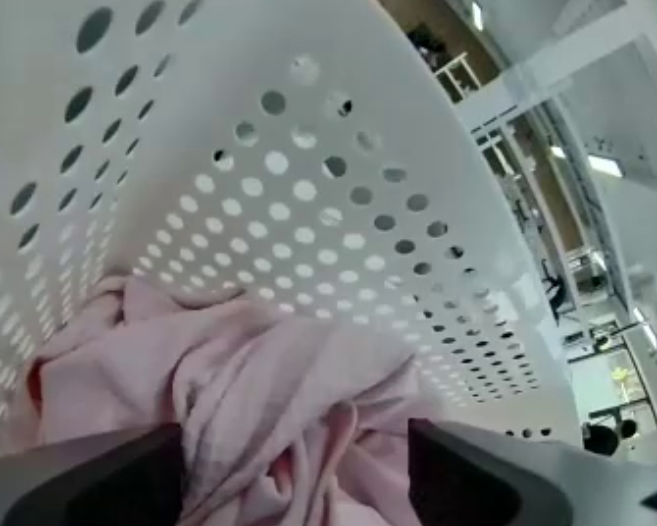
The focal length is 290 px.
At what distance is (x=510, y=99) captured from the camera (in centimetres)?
175.4

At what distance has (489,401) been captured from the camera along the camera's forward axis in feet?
0.74

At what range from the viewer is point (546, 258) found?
2.18 m

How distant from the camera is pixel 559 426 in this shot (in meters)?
0.20

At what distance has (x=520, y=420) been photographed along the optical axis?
0.716 feet

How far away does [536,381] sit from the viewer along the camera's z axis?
0.19 meters
